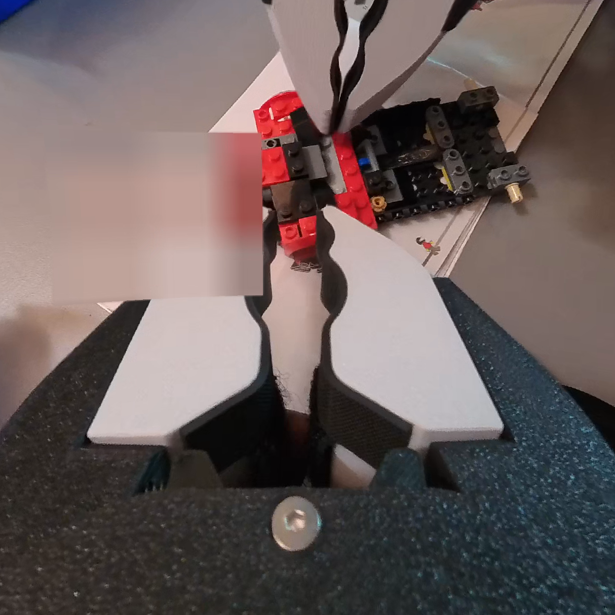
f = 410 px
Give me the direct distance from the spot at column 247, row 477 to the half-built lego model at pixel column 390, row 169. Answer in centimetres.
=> 13.7
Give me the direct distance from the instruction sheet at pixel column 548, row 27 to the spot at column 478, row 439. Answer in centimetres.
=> 25.3
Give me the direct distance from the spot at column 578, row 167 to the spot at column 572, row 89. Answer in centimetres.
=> 4.9
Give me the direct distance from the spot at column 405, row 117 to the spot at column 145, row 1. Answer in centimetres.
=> 16.4
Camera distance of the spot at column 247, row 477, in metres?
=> 0.159
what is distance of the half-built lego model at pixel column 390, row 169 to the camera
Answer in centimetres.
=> 17.8
